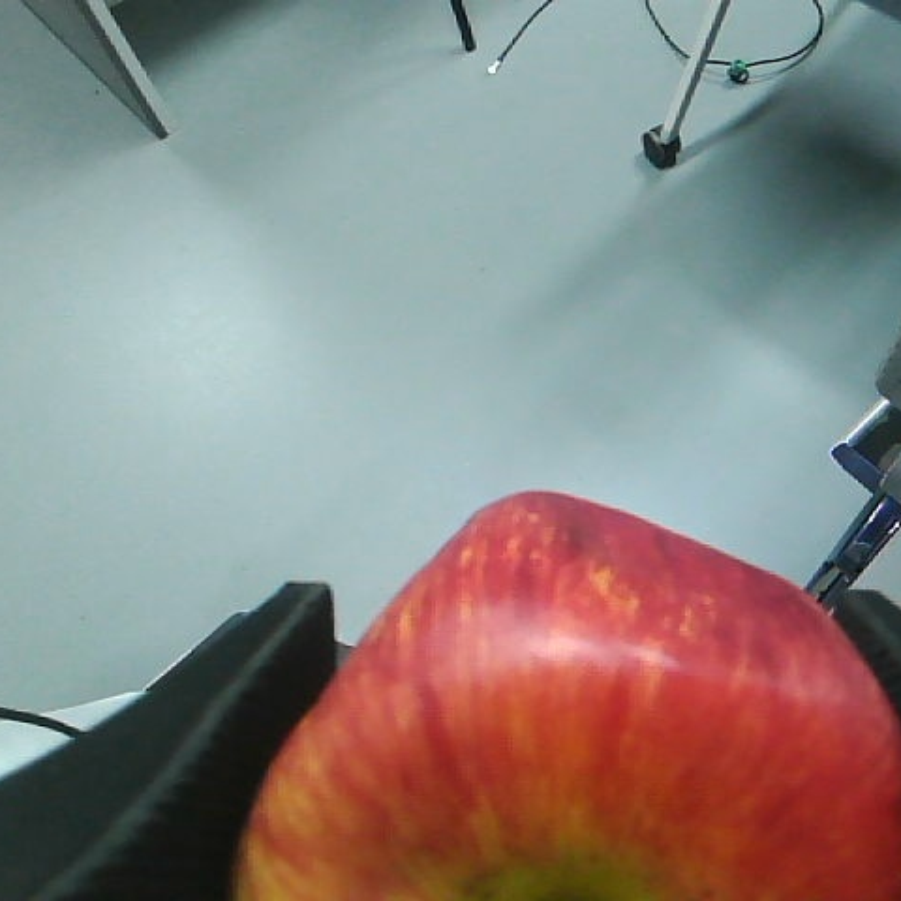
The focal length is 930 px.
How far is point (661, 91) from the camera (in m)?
1.507
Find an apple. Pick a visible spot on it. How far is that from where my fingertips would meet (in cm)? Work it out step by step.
Where the fingertips would meet: pixel (584, 651), depth ≈ 12.0 cm
Apple: pixel (595, 708), depth ≈ 8.2 cm
Ahead = object depth − fingertip depth = 8.2 − 12.0 = -3.8 cm
Right of the fingertips ≈ 0.1 cm
Down from the fingertips ≈ -0.4 cm
Total distance = √(ahead² + right² + down²) = √((-3.8)² + 0.1² + (-0.4)²) = 3.8 cm
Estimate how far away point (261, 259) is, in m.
1.371
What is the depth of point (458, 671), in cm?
8.5
